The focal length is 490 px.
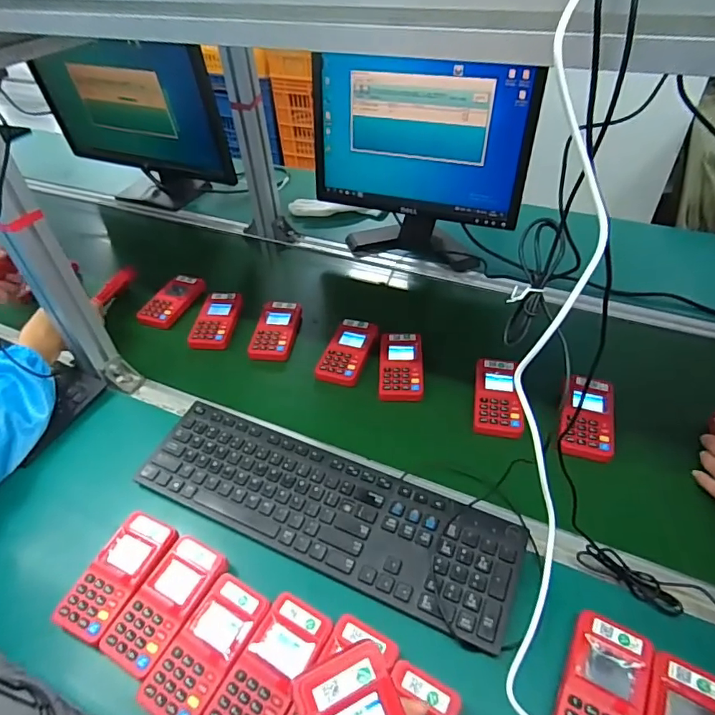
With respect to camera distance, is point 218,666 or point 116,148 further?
point 116,148

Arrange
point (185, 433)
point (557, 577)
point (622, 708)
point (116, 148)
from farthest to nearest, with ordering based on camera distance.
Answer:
point (116, 148)
point (185, 433)
point (557, 577)
point (622, 708)

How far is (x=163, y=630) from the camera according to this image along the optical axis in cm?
45.4

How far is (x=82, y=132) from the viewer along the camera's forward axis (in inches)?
43.64

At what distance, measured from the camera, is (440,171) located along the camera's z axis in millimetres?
816

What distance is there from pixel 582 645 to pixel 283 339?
530 millimetres

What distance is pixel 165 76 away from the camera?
90.9 cm

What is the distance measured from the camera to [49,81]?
1.024 metres

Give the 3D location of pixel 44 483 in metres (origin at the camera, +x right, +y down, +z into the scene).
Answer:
(-0.393, 0.159, 0.613)

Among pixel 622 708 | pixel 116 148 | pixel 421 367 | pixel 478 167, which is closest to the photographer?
pixel 622 708

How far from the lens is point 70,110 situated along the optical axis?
3.525ft

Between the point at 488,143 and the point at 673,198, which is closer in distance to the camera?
the point at 488,143

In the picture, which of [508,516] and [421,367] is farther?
[421,367]

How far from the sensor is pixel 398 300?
3.606 ft

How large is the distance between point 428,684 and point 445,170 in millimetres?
716

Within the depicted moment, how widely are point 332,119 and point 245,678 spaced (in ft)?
2.625

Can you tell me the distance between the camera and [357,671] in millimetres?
311

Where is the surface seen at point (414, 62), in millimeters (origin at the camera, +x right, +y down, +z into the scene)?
(87, -448, 741)

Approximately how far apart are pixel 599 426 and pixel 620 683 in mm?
281

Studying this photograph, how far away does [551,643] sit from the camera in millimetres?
454

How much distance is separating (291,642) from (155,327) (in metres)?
0.540

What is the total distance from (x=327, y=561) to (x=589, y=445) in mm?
335

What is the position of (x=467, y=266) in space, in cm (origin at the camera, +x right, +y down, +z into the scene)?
(20.0, -16.6, 88.6)
